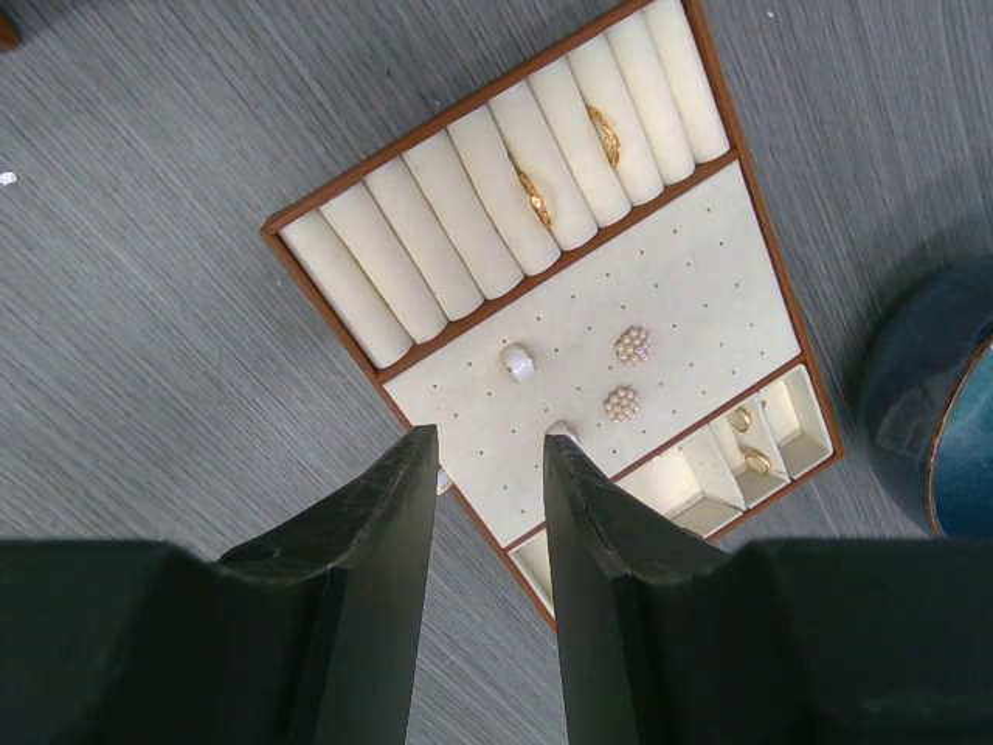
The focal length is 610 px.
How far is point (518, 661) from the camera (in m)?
0.30
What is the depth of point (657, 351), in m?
0.23
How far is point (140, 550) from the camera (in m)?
0.03
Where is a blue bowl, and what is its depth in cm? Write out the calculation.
Pixel: (925, 407)
Edges: (926, 287), (926, 525)
Span in pixels = 525 − 287 = 238 px
Actual span ≈ 9.8 cm
Distance = focal length × actual span ÷ span in pixels = 610 × 9.8 ÷ 238 = 25.1 cm
